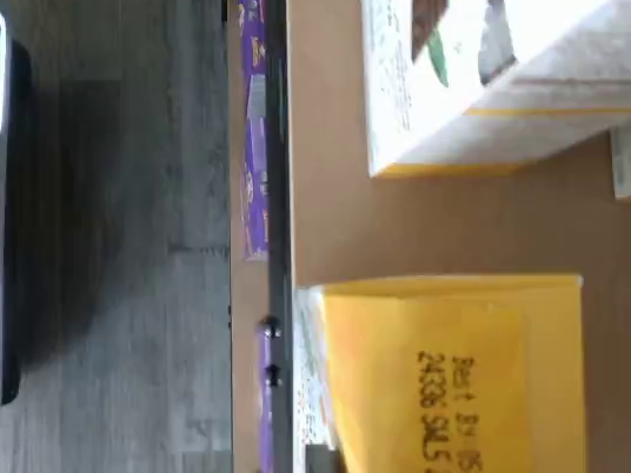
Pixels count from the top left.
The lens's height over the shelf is 25.8 cm.
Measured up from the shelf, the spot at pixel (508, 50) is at 12.7 cm.
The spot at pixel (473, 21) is 11.2 cm above the shelf.
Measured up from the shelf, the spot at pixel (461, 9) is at 10.7 cm.
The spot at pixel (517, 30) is 13.1 cm above the shelf.
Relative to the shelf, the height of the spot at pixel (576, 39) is 14.3 cm.
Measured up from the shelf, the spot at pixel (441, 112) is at 8.5 cm.
